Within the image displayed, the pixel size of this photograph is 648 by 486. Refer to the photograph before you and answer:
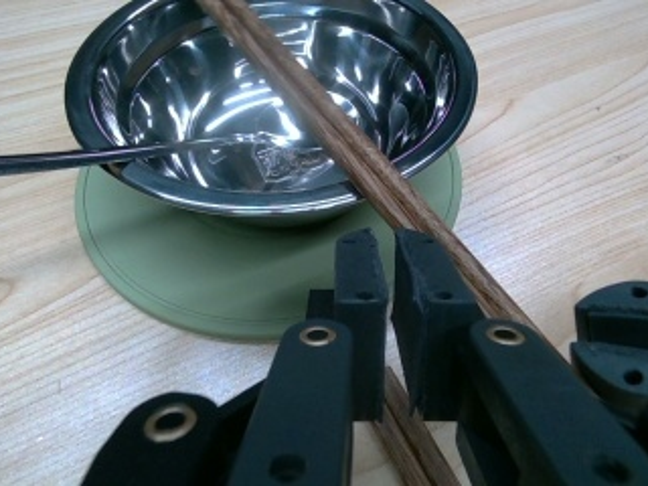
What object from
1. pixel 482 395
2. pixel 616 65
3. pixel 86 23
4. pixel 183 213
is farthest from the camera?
pixel 86 23

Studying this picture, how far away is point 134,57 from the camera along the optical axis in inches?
6.61

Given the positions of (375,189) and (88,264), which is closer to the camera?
(375,189)

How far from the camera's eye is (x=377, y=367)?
0.074 m

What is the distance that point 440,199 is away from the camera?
180mm

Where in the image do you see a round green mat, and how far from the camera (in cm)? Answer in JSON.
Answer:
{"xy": [215, 284], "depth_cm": 15.7}

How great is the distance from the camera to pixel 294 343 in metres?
0.066

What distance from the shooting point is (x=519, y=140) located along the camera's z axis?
0.203 m

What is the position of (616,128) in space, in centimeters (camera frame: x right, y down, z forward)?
(14.3, -5.6, 20.8)

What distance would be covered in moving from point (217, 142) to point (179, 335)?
0.072 meters

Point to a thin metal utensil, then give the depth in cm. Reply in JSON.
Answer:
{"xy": [61, 160], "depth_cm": 11.0}

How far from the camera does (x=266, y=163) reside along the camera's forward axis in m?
0.179

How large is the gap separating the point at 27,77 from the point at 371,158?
0.217 metres

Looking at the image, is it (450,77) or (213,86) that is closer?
(450,77)

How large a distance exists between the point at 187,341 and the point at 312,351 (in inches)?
3.88

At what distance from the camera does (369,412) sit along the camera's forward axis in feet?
0.245

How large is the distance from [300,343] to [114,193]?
14.4 cm

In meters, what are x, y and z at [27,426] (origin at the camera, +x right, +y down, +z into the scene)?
(-0.090, 0.056, 0.136)

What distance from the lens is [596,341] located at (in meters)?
0.079
